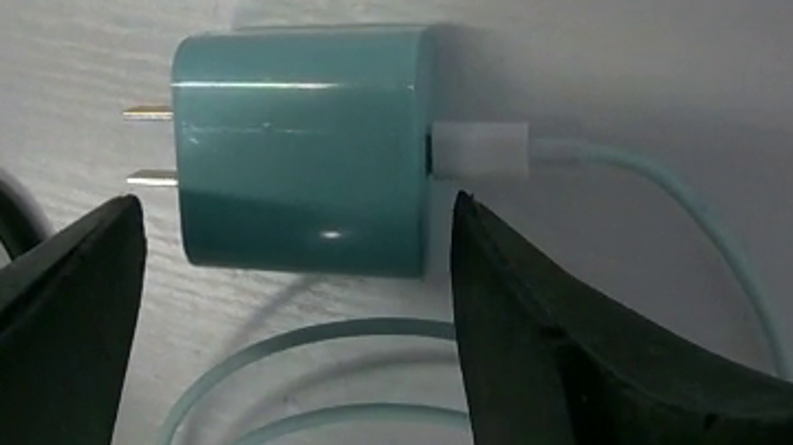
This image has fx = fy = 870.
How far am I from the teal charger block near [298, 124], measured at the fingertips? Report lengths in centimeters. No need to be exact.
The straight-line distance between the gripper tips and the teal charger block near [298, 124] is 2 cm.
